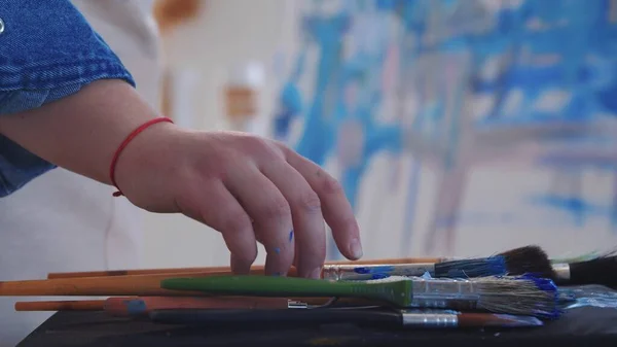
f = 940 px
1. From the image, estimate how long the metal ferrule located at column 374, row 271 really is. Use mm.
Around 70 mm.
2. How long is the green handled brush located at column 395, row 290? Use mm.
Around 224 mm.
3. How far apart are the green handled brush located at column 395, row 290 and the red string bracelet located at column 124, row 145 in real space, point to point? Use mm.
Around 178 mm.
